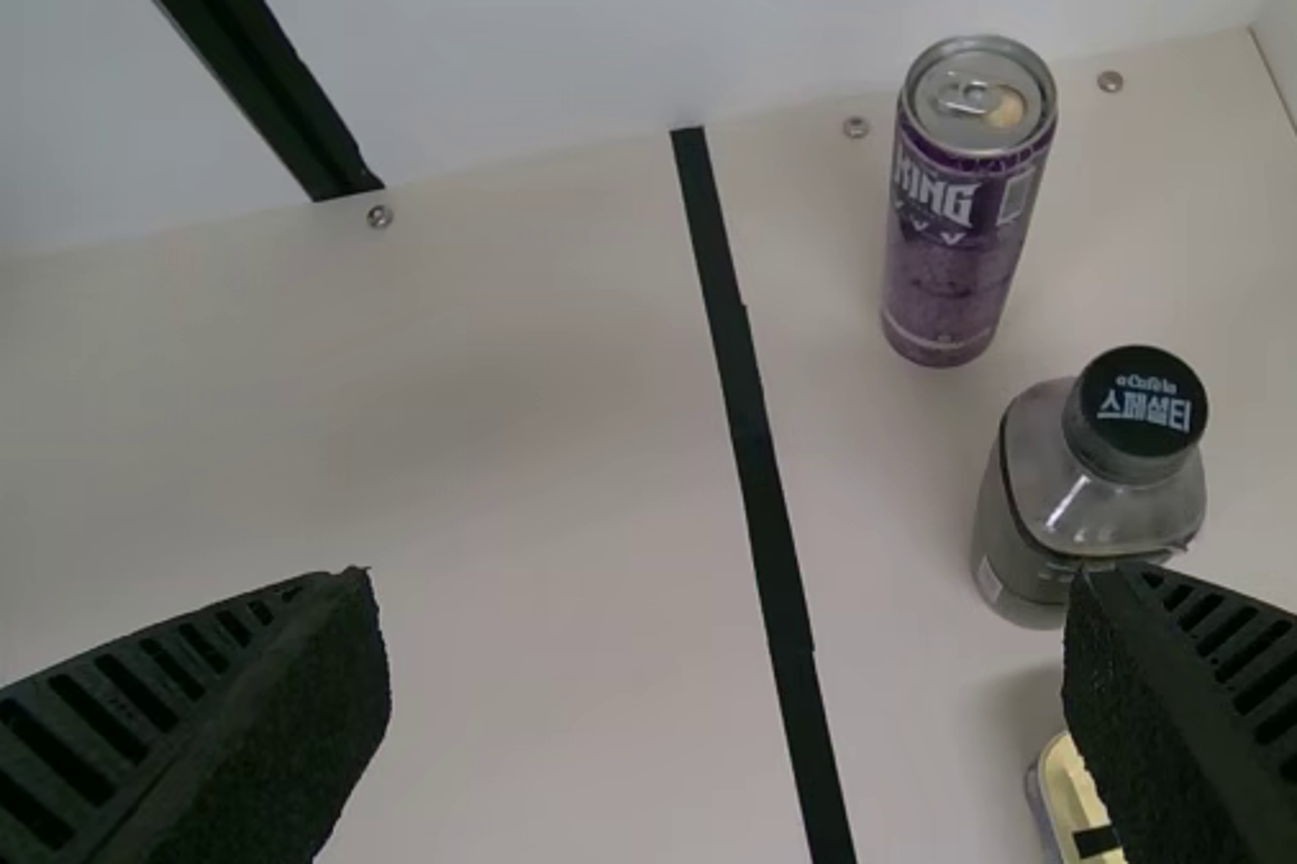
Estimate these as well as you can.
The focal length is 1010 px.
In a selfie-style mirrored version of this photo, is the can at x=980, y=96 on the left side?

yes

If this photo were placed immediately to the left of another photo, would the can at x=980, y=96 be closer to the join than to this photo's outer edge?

yes

